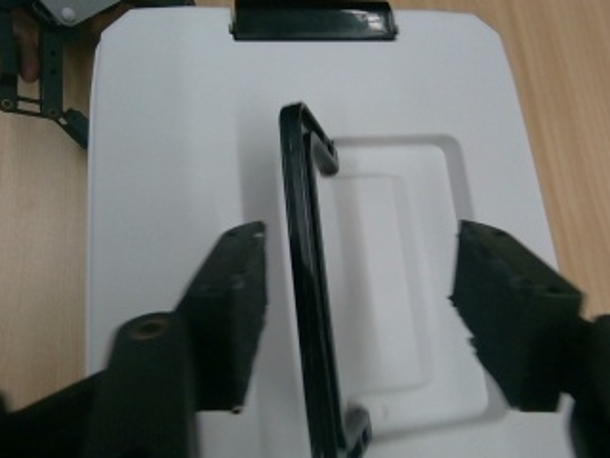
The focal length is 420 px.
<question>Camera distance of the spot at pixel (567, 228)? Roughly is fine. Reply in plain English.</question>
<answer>That's 321 millimeters.</answer>
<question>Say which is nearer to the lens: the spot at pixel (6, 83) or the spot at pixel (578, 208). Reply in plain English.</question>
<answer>Pretty sure it's the spot at pixel (6, 83).</answer>
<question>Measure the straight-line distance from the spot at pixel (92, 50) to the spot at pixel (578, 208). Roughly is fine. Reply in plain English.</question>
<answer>Roughly 395 millimeters.</answer>
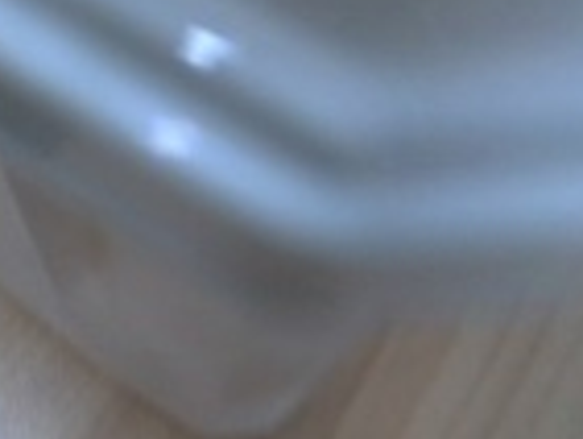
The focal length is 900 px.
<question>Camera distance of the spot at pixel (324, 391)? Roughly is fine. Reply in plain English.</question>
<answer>That's 176 millimeters.</answer>
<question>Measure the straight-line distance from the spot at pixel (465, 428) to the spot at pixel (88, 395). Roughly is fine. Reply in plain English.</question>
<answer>Roughly 73 millimeters.</answer>
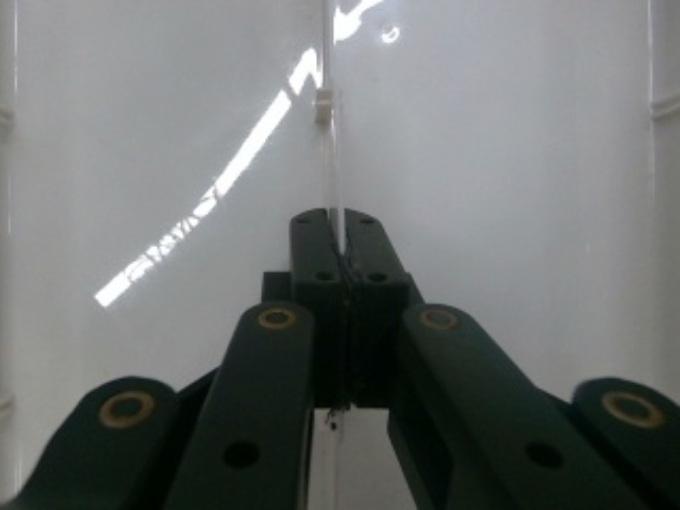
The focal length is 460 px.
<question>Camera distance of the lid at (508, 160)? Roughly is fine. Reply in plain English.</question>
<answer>That's 160 millimeters.</answer>
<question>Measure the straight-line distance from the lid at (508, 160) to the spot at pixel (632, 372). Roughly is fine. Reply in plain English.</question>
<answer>Roughly 83 millimeters.</answer>
